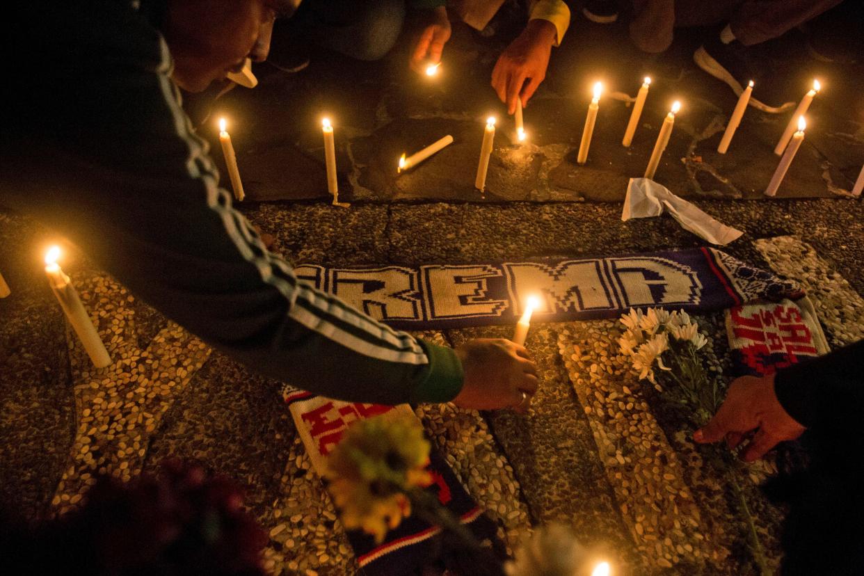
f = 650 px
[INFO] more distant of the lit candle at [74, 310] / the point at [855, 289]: The point at [855, 289]
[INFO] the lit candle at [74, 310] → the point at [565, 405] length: 641 millimeters
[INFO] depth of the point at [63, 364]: 868 millimeters
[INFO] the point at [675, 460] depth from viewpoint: 810 millimeters
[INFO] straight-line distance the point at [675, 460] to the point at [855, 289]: 513 millimeters
